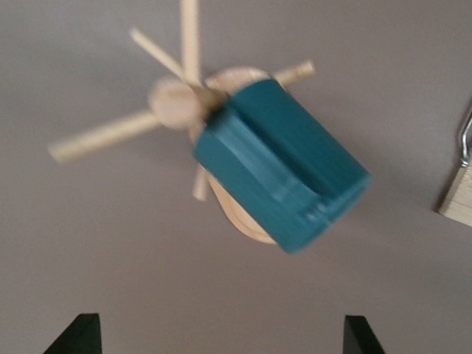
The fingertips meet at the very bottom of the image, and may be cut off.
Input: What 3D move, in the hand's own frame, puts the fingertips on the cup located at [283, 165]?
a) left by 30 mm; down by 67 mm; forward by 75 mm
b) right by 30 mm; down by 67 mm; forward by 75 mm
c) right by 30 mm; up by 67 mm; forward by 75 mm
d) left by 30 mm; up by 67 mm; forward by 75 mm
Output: c) right by 30 mm; up by 67 mm; forward by 75 mm
